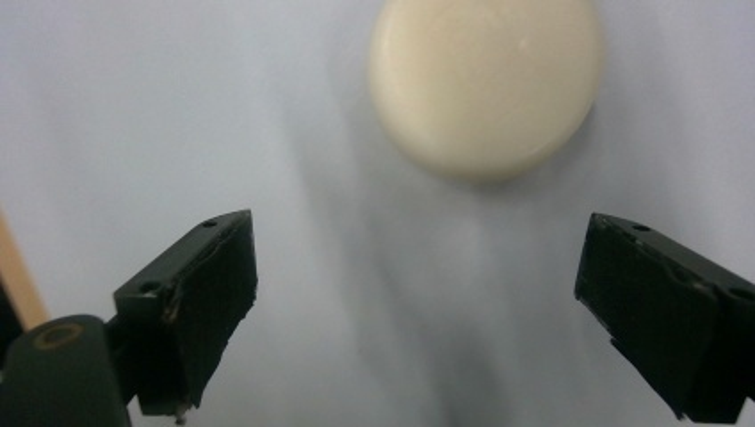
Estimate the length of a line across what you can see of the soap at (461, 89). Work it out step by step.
Real size: about 6.0 cm
Edge pixels: (371, 89), (597, 89)
Size in pixels = 597 - 371 = 226 px
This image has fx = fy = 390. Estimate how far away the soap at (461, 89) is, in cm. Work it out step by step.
Depth = focal length * real size / size in pixels = 390 * 6.0 / 226 = 10.4 cm
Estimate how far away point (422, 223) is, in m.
0.144
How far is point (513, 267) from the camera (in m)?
0.146
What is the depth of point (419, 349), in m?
0.151
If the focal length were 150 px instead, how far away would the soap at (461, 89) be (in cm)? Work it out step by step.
Depth = focal length * real size / size in pixels = 150 * 6.0 / 226 = 4.0 cm
